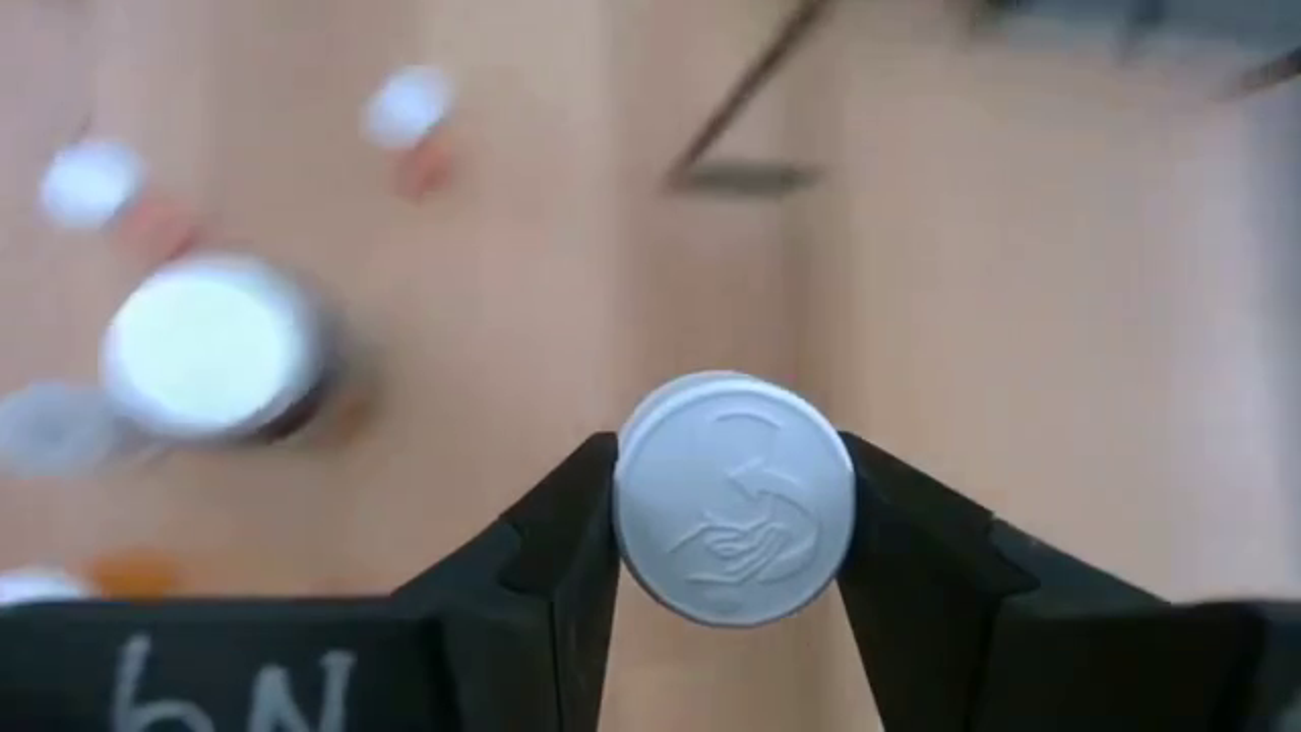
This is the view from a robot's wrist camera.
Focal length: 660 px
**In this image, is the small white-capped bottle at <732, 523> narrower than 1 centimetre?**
No.

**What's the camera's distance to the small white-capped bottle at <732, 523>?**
3.6 inches.

